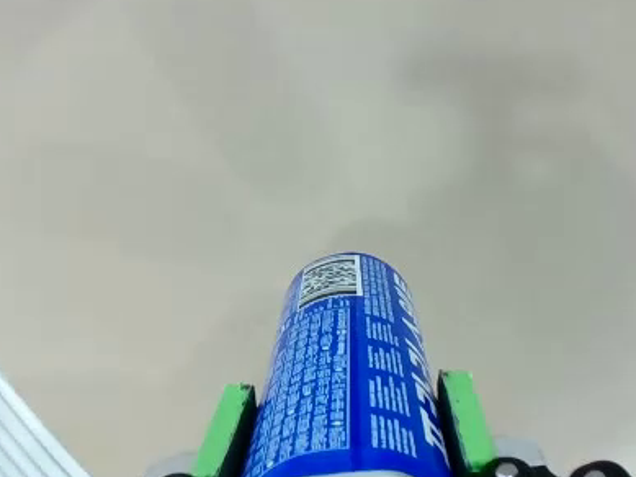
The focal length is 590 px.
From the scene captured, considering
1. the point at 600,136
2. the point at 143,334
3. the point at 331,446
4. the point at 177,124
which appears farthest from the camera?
the point at 143,334

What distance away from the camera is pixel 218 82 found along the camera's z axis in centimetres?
27.4

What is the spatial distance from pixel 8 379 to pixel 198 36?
0.834ft

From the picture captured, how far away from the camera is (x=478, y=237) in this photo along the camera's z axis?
272mm

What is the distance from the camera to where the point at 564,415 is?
286 mm

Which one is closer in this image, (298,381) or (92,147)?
(298,381)

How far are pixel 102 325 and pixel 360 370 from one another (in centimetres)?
24.3

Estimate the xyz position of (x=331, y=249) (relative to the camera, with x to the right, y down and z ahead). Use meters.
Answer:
(0.006, 0.005, 0.285)

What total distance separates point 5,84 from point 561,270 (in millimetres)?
312

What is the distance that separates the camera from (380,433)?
0.101 meters

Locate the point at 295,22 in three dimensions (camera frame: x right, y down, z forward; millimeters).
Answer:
(-10, -100, 261)

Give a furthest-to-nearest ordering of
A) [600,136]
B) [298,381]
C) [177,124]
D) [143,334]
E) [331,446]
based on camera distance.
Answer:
1. [143,334]
2. [177,124]
3. [600,136]
4. [298,381]
5. [331,446]

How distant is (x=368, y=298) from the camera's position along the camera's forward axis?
5.79 inches

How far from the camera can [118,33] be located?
0.907 ft

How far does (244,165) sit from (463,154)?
0.341 feet

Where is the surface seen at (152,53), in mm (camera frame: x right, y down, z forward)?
(-82, -92, 276)

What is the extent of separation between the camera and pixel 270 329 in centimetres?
30.2

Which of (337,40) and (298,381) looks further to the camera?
(337,40)

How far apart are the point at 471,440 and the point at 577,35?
0.207 m

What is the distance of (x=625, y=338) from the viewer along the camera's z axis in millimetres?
270

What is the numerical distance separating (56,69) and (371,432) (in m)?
0.269

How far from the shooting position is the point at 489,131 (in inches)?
10.20
